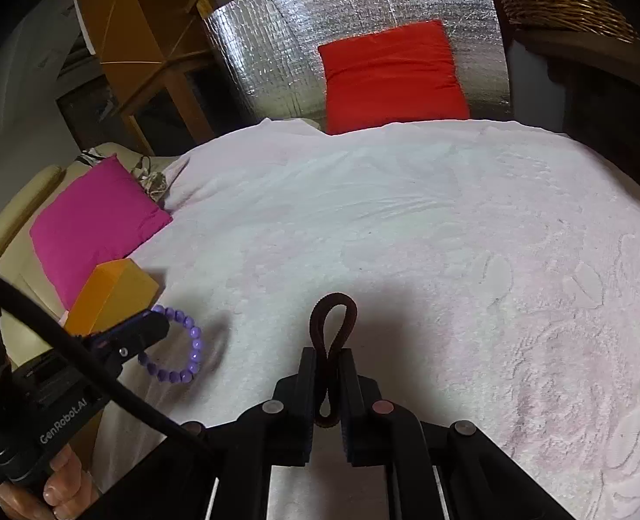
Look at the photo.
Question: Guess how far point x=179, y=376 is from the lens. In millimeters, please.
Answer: 161mm or so.

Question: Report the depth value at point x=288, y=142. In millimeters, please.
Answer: Depth: 568mm.

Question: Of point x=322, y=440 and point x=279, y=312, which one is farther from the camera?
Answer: Point x=279, y=312 is more distant.

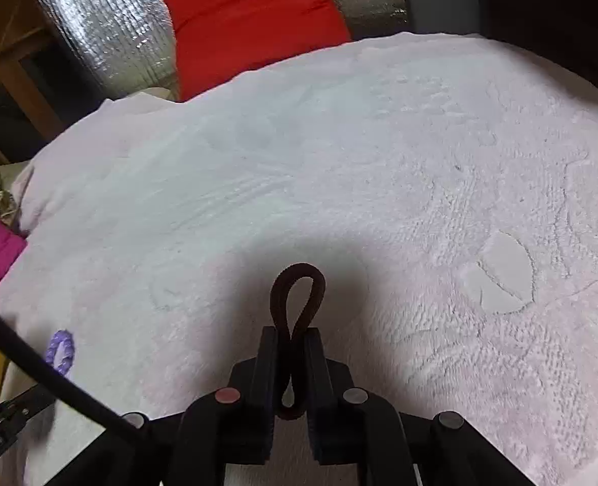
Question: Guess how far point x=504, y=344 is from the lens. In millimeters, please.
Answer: 121mm or so.

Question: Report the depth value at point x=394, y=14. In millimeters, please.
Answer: Depth: 645mm.

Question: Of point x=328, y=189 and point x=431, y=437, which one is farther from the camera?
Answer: Point x=328, y=189 is more distant.

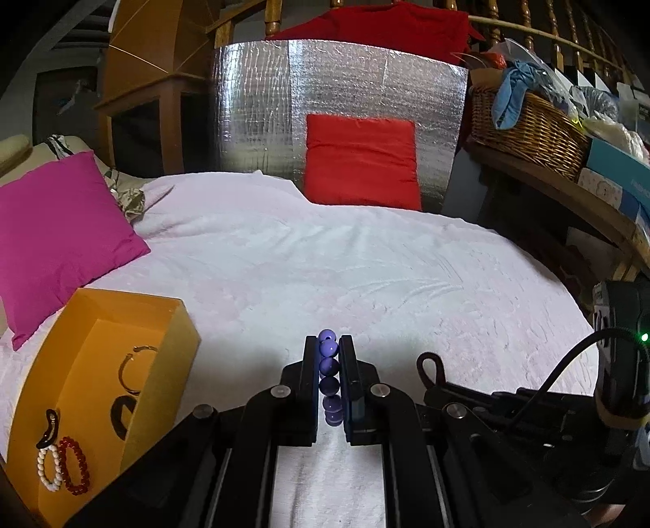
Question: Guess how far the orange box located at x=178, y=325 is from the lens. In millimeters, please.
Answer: 204mm or so.

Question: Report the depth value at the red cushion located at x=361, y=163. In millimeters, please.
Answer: Depth: 749mm.

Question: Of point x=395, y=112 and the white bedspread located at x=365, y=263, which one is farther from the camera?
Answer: Point x=395, y=112 is more distant.

